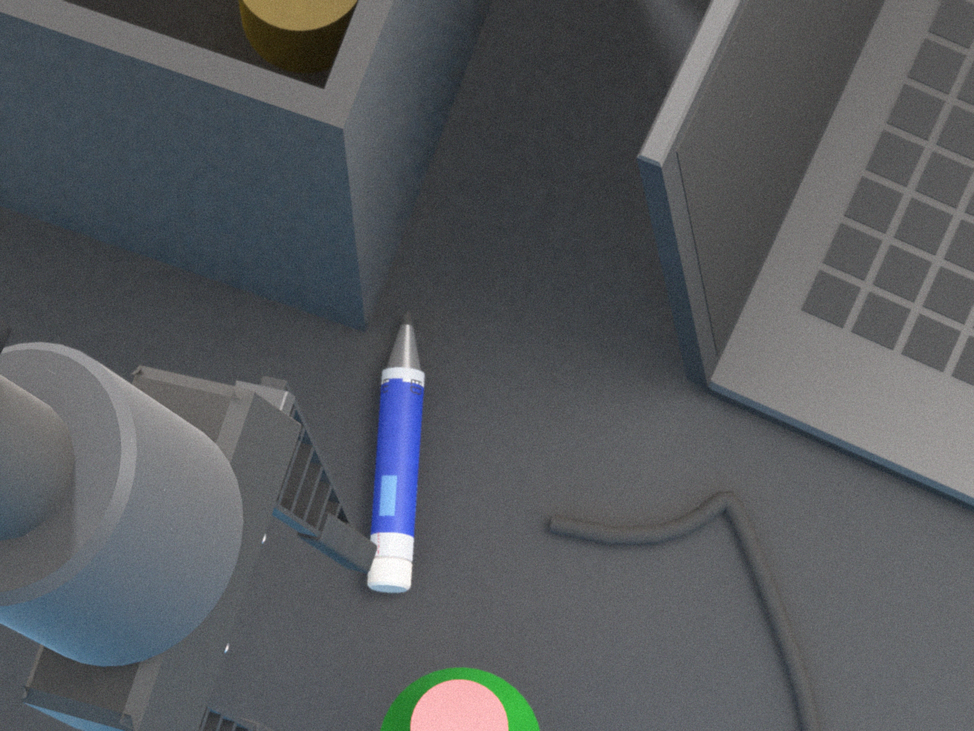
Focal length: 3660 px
Query: Need the marker at <397, 464>'s length. (Unit: feet)
Result: 0.3 ft
